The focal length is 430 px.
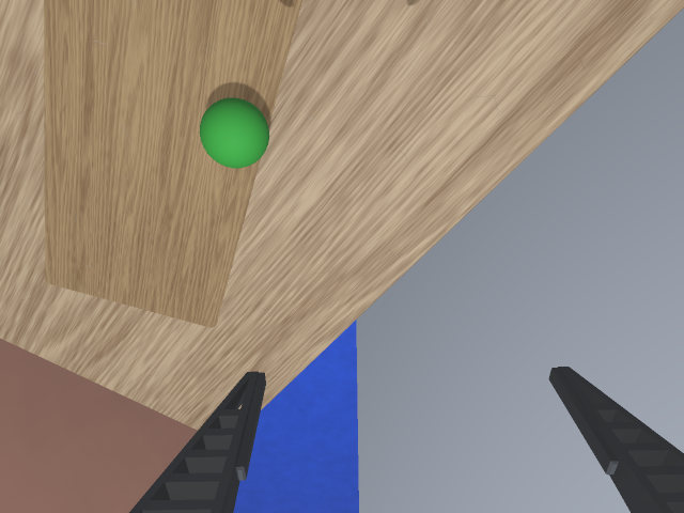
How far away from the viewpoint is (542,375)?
606 mm

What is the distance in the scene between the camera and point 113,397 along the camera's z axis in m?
0.69

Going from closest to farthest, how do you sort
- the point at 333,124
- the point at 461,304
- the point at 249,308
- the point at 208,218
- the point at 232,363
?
1. the point at 333,124
2. the point at 208,218
3. the point at 249,308
4. the point at 232,363
5. the point at 461,304

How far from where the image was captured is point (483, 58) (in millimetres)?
381

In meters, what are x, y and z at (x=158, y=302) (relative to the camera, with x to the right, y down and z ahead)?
(-0.222, 0.056, 0.527)

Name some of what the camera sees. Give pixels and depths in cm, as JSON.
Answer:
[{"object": "ball", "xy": [234, 133], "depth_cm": 36.0}]

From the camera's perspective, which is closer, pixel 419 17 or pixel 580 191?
pixel 419 17

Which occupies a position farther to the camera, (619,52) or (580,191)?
(580,191)

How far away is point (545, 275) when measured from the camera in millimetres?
709

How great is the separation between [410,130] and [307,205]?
0.424 feet

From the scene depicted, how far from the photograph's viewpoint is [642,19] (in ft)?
1.19

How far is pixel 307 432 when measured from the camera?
1.83 metres

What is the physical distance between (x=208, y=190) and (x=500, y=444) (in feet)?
1.66

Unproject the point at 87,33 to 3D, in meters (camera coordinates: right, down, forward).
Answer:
(-0.220, -0.193, 0.376)

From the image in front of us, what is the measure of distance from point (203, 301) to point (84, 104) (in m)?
0.24

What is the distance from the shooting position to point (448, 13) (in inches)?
14.31

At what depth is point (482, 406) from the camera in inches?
26.09

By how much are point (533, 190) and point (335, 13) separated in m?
0.64
